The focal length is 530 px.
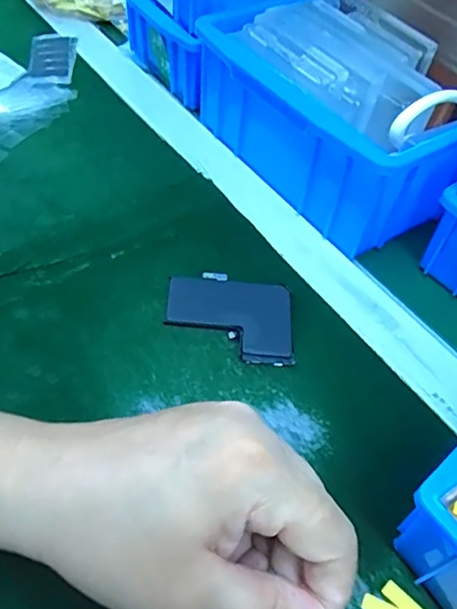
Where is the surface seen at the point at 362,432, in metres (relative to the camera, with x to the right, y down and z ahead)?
(0.071, 0.069, 0.290)

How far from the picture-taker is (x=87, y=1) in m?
0.563

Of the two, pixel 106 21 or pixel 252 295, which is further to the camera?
pixel 106 21

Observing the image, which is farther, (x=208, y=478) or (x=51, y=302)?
(x=51, y=302)

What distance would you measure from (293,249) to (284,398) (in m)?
0.120

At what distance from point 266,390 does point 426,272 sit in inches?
5.71

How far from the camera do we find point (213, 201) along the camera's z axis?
1.307ft

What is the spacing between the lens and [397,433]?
0.292 meters

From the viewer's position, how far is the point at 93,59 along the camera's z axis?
532mm

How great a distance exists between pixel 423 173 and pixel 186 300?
0.163m

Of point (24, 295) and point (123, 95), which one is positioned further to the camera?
point (123, 95)

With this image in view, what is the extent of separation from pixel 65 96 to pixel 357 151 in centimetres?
28.9

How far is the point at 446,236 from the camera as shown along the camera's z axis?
0.347 meters

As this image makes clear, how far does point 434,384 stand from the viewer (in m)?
0.314

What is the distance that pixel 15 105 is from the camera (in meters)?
0.462

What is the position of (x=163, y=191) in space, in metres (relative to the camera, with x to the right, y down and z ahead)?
(-0.050, -0.085, 0.402)

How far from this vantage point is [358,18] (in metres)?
0.425

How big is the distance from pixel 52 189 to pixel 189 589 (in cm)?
32.7

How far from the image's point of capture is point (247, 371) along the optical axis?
0.307 meters

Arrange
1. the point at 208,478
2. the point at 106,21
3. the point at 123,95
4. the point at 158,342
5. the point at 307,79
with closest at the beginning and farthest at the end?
1. the point at 208,478
2. the point at 158,342
3. the point at 307,79
4. the point at 123,95
5. the point at 106,21

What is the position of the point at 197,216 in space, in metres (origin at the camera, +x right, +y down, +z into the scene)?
(-0.023, -0.063, 0.385)

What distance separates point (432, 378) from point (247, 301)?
0.380ft

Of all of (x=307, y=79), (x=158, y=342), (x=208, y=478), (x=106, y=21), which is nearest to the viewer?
(x=208, y=478)
